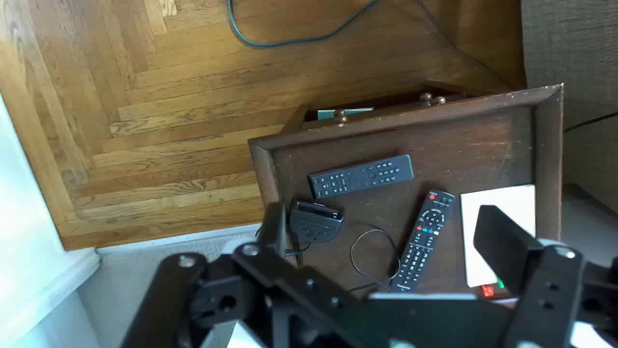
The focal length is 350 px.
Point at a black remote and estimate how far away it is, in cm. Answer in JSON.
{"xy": [438, 202], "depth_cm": 61.5}
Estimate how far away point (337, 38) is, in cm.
118.5
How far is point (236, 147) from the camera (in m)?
1.328
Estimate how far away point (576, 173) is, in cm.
97.3
